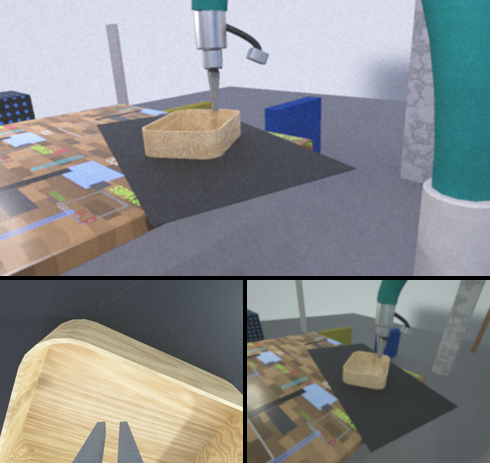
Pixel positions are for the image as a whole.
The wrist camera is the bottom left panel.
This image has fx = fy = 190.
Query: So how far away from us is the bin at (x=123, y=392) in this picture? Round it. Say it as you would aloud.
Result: seven inches
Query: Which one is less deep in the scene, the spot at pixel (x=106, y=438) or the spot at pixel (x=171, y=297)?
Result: the spot at pixel (x=171, y=297)
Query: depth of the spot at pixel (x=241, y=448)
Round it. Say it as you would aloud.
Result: seven inches
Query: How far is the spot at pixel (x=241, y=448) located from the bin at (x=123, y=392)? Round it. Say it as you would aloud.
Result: five inches
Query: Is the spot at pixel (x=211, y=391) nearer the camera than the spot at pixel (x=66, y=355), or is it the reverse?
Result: the spot at pixel (x=211, y=391)
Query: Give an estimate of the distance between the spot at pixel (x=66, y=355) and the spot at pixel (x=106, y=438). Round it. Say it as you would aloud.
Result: four inches
